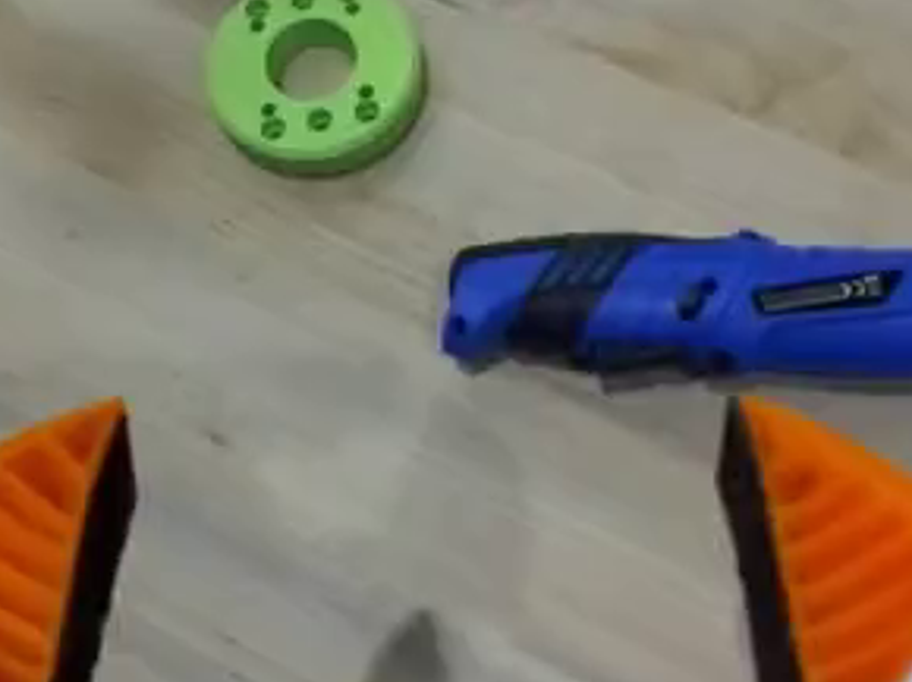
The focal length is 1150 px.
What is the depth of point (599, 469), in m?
0.424
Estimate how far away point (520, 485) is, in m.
0.426
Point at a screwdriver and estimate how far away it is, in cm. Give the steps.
Location: (734, 315)
Endpoints: (767, 382), (770, 240)
Size in pixels = sqrt((770 - 767)^2 + (382 - 240)^2) = 142 px
Actual size: about 5.0 cm
Distance from the camera = focal length * actual size / size in pixels = 1150 * 5.0 / 142 = 40.5 cm
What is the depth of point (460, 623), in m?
0.413
